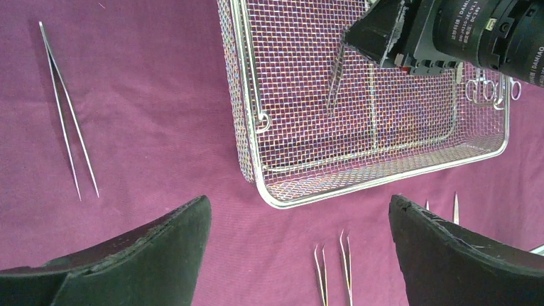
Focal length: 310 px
- how much to nudge the hand left or right for the tweezers seen at [55, 73]
No need to be exact. Write numbers in words.
- eighteen centimetres to the left
- Along the gripper's forward direction, how far do the fingertips have left to the tweezers seen at [55, 73]? No need to be exact. Write numbers in words.
- eleven centimetres
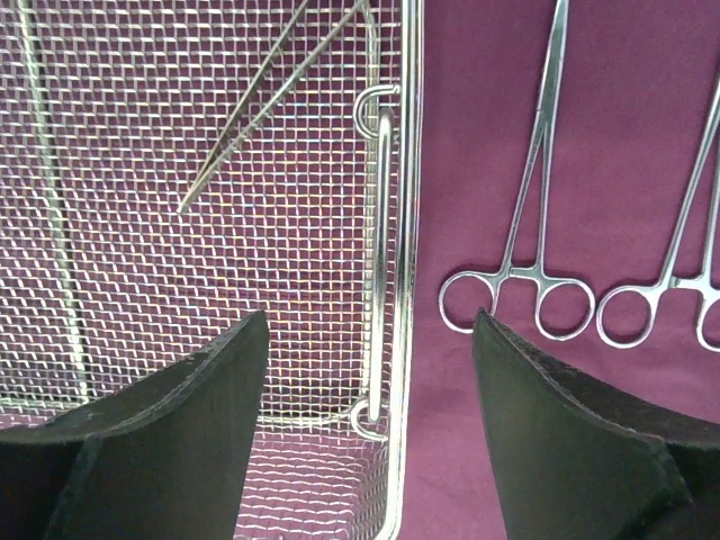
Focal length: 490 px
- how much to nudge the hand left or right for the instrument seen at [543, 128]
No need to be exact. Write numbers in words.
- seven centimetres to the right
- Along the gripper's forward direction, how far do the fingertips have left to the instrument seen at [543, 128]? No need to be exact. Write numbers in words.
- nine centimetres
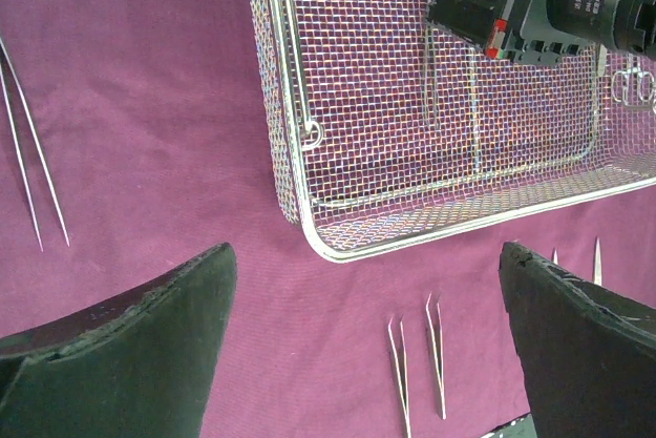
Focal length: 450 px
- how much to nudge the hand left or right for the tweezers seen at [3, 59]
No need to be exact. Write numbers in words.
- eighteen centimetres to the left
- Along the gripper's forward direction, how far do the fingertips have left to the tweezers seen at [3, 59]? No need to be exact. Write numbers in words.
- twelve centimetres
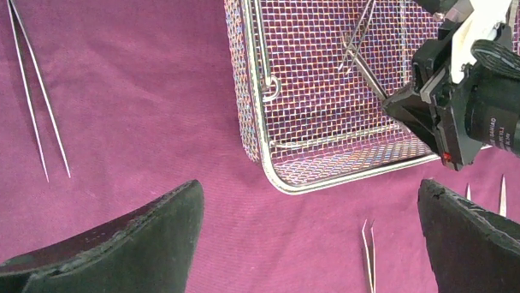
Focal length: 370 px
- how much to nudge the hand left or right for the tweezers seen at [16, 20]
No need to be exact. Write numbers in words.
- eighteen centimetres to the left
- Along the gripper's forward direction, how far do the fingertips have left to the tweezers seen at [16, 20]? No need to be exact. Write numbers in words.
- twelve centimetres
